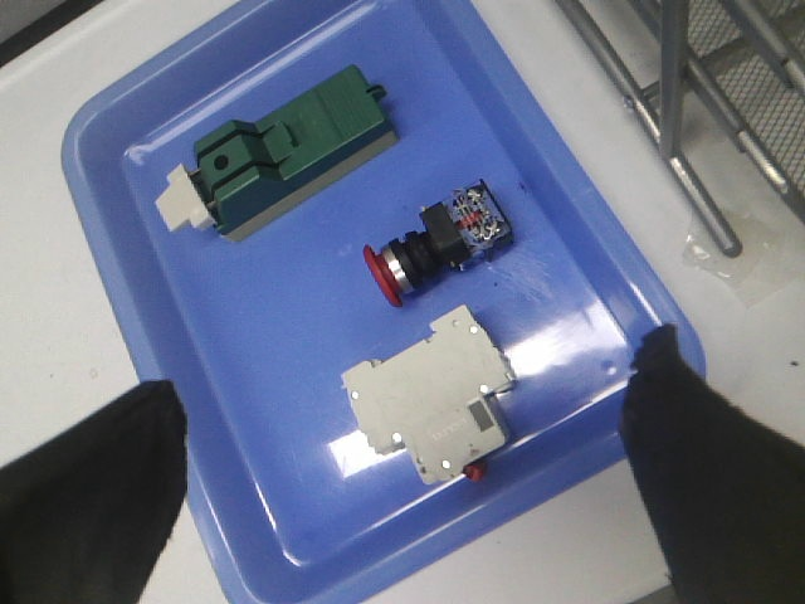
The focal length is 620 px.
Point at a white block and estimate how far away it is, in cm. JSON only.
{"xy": [428, 409], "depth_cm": 29.4}
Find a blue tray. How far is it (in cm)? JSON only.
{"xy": [115, 150], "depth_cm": 40.1}
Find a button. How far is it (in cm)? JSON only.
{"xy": [434, 248], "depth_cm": 31.7}
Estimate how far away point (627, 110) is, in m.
0.342
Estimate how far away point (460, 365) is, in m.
0.294
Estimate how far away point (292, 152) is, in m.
0.345
